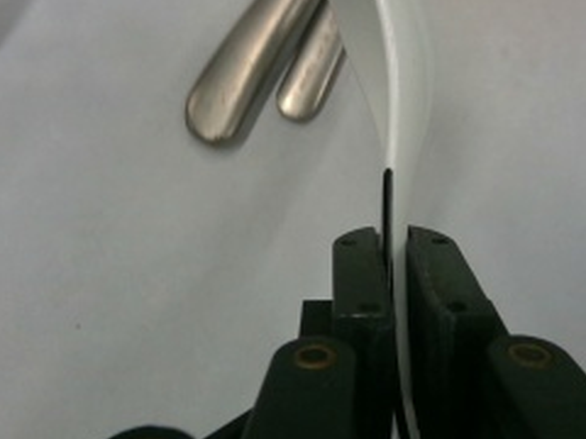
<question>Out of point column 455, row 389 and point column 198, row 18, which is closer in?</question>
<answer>point column 455, row 389</answer>
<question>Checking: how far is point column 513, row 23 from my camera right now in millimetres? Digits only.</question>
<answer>161</answer>
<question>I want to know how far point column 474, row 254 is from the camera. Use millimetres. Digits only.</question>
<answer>148</answer>
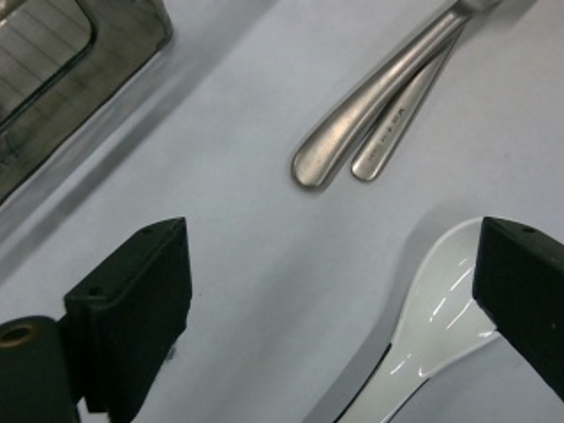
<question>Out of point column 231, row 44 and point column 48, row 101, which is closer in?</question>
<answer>point column 48, row 101</answer>
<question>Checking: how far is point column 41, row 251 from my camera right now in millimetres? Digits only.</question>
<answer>160</answer>
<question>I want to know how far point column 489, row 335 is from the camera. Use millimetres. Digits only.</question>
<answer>145</answer>
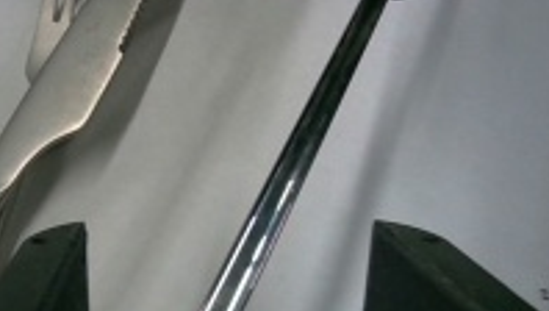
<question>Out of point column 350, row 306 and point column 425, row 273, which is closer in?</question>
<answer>point column 425, row 273</answer>
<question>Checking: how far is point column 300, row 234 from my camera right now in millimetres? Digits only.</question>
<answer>164</answer>
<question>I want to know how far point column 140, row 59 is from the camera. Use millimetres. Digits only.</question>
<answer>186</answer>
